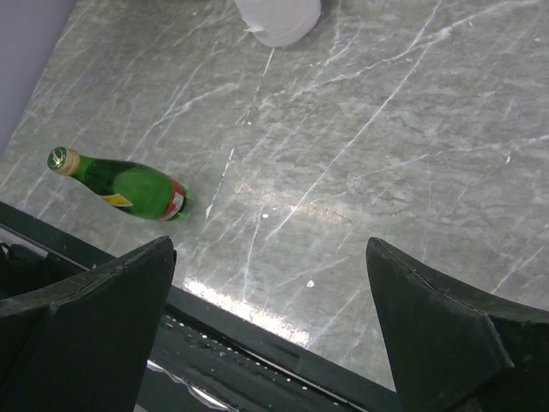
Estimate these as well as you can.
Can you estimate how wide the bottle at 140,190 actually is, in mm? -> approximately 53 mm
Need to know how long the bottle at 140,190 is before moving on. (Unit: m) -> approximately 0.182 m
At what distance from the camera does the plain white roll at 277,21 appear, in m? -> approximately 0.461 m
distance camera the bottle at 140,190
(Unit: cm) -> approximately 41.0 cm
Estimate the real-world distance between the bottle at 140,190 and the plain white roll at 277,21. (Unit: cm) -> approximately 29.2 cm
